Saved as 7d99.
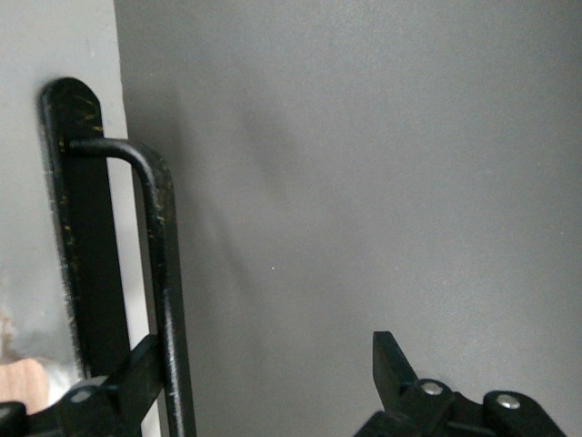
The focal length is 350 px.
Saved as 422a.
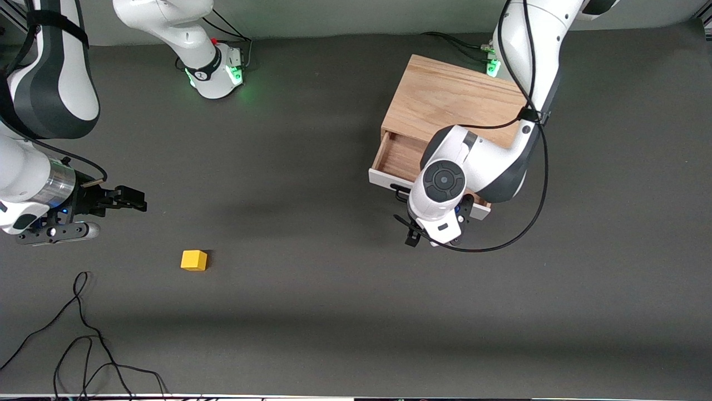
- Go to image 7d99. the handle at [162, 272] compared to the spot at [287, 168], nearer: the handle at [162, 272]
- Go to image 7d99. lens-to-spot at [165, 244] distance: 120 mm
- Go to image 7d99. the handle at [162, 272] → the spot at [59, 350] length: 56 mm
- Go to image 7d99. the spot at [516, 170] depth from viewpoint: 260 mm
